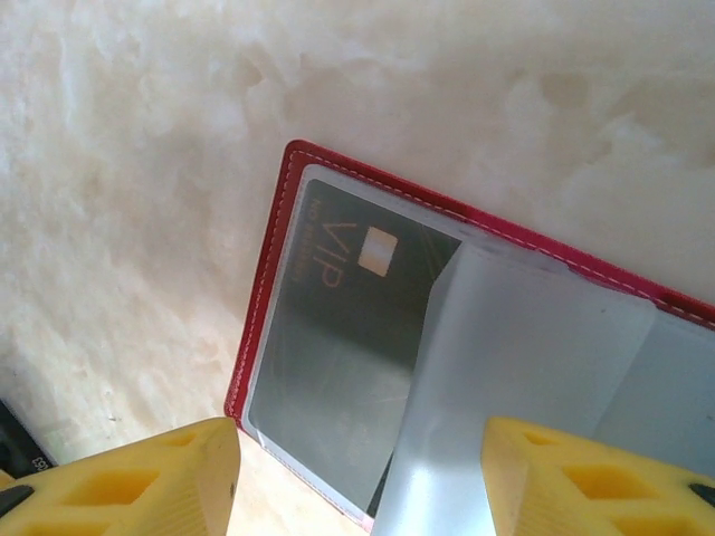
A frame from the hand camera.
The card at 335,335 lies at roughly 126 mm from the camera.
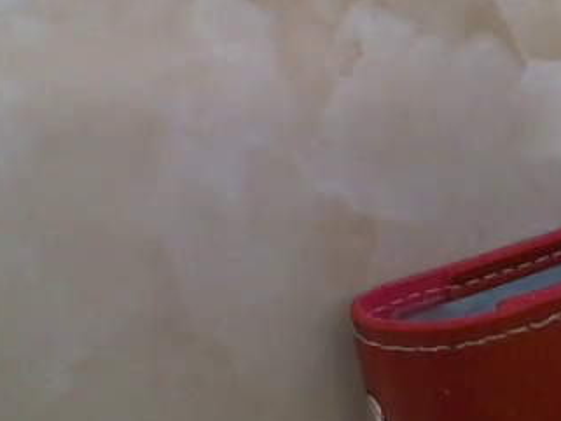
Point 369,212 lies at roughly 103 mm from the camera.
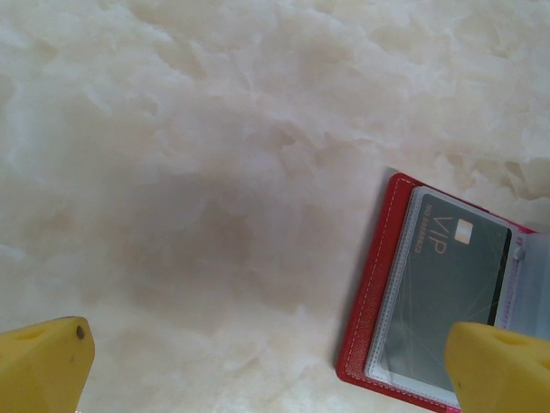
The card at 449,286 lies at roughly 172 mm from the camera.
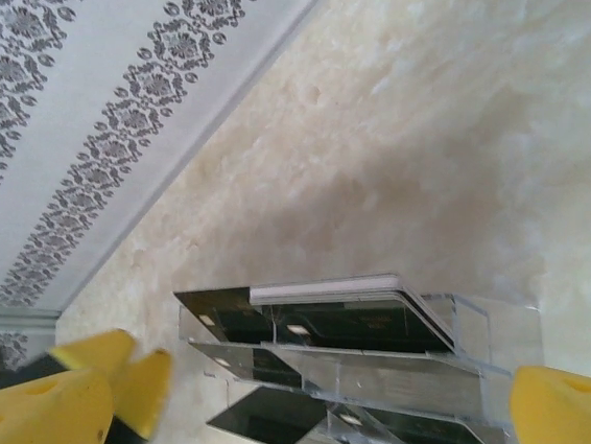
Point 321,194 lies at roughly 348 mm from the camera.
